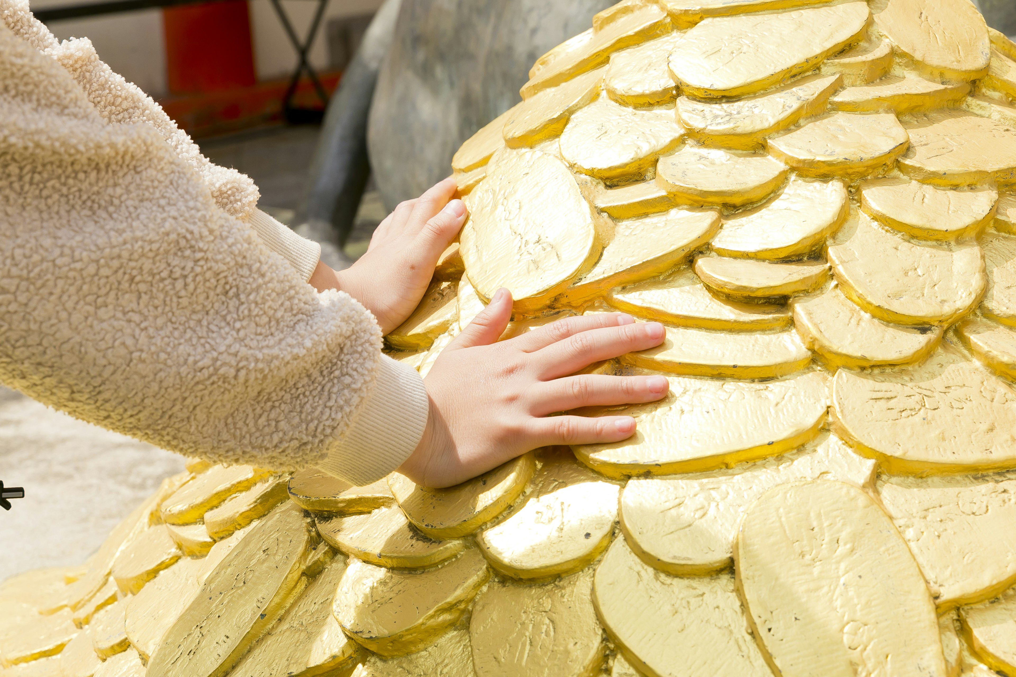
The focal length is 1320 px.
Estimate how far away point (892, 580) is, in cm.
67.8
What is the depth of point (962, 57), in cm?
86.5
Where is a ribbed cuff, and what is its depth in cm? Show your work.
Position in the image: (382, 426)
Edge pixels: (348, 481), (416, 370)
Size in pixels = sqrt((416 - 348)^2 + (481 - 370)^2) = 130 px
Actual size ≈ 7.5 cm
Depth = focal length * actual size / size in pixels = 1320 * 7.5 / 130 = 76.2 cm
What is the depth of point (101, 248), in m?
0.680
